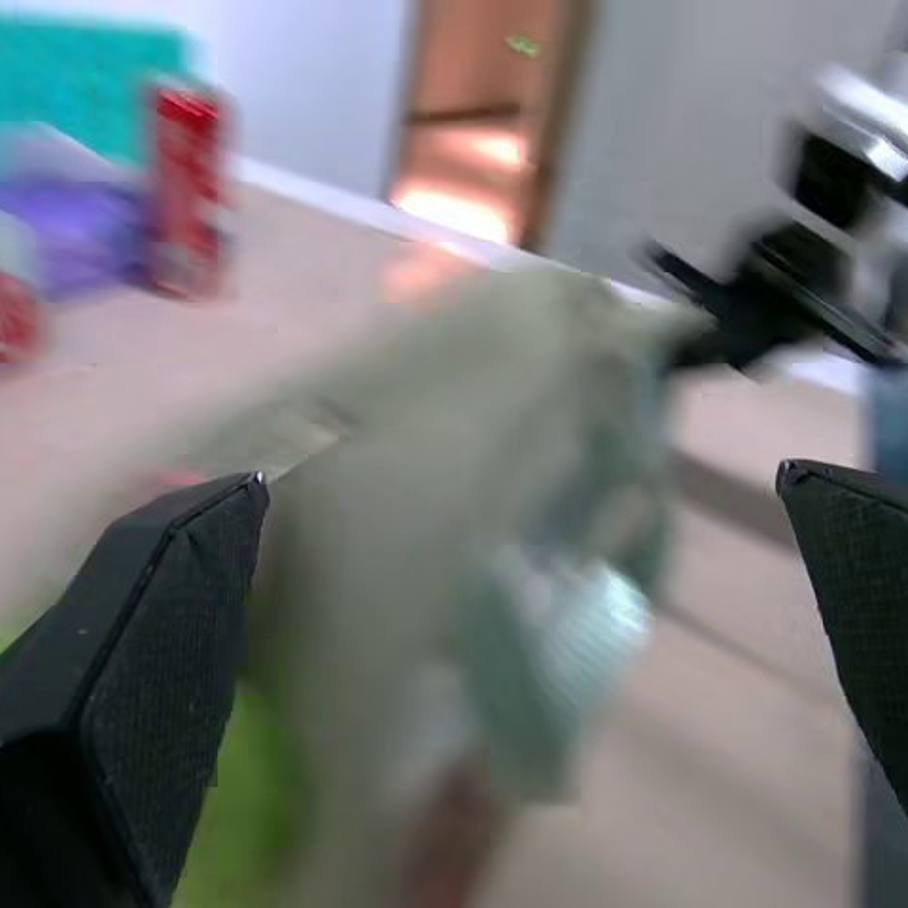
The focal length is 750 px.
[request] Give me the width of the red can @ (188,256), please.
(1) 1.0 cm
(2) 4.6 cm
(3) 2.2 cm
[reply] 2
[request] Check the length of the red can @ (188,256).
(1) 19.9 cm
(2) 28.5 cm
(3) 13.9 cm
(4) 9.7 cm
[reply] 3
